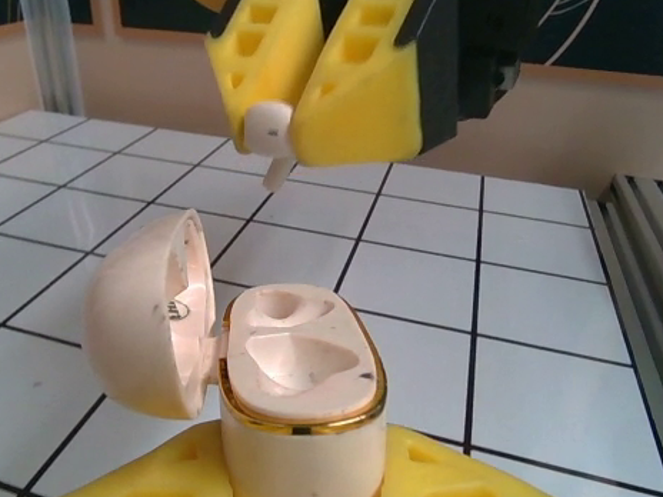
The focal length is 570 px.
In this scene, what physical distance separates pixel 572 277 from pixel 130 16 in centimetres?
61.3

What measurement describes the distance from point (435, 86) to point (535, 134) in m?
0.55

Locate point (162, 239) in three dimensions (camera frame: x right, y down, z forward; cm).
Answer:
(-2.5, -0.1, 8.1)

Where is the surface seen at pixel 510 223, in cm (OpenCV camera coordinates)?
(16.6, -2.3, 53.9)

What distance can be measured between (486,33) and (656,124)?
53.6 centimetres

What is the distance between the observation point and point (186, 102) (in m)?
0.75

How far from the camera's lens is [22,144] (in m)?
0.63

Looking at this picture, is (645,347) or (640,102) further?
(640,102)

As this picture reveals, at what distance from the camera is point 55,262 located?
42.7 centimetres

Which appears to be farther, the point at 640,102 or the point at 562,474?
the point at 640,102

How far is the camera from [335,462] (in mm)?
66

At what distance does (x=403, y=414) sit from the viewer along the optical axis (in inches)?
12.59

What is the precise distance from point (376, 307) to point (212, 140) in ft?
1.21

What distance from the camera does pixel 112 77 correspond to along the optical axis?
76.4 cm

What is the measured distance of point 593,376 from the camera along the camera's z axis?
0.36 metres

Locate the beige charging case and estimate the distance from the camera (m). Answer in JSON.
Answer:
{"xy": [302, 396], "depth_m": 0.070}

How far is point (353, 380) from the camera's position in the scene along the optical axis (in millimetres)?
74
